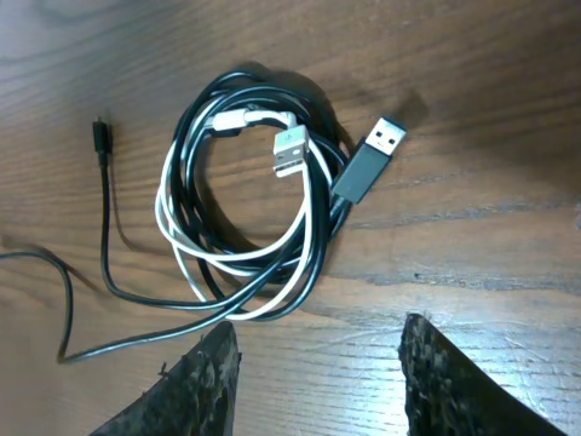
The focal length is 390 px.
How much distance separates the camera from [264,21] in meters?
0.208

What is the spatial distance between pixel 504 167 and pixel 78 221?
0.982 feet

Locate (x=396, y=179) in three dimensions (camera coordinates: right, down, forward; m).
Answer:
(0.047, -0.017, 0.173)

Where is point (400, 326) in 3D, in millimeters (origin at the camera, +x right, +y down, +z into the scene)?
(50, 49, 176)

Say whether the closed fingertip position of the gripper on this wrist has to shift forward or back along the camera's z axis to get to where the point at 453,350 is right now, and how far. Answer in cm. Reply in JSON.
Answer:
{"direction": "back", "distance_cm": 2.1}

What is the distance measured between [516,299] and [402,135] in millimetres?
81

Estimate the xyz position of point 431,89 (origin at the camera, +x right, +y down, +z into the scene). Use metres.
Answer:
(0.060, -0.055, 0.163)

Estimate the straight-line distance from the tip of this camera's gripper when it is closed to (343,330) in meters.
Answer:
0.102

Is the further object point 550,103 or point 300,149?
point 300,149

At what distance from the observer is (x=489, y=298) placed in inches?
6.09

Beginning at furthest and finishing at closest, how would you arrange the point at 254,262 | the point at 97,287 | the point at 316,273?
the point at 97,287 > the point at 254,262 > the point at 316,273

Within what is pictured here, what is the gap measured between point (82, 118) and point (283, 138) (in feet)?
0.665

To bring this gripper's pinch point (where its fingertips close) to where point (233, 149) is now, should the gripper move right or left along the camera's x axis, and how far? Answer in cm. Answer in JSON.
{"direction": "left", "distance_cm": 3.7}

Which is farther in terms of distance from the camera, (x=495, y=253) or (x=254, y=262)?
(x=254, y=262)

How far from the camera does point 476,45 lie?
0.152 metres

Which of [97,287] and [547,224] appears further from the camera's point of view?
[97,287]

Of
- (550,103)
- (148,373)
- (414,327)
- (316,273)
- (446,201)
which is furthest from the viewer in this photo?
(148,373)

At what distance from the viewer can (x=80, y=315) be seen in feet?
1.051

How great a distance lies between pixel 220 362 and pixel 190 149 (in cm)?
15.8

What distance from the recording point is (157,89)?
25.6cm

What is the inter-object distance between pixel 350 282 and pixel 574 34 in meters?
0.133

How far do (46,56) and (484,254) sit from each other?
0.358 metres

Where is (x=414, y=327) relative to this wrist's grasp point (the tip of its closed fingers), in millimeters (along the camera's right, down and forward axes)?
(24, -9, -6)

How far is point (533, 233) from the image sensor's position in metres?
0.145

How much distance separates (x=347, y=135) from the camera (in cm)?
18.5

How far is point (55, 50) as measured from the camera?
0.320 meters

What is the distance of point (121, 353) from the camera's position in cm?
29.3
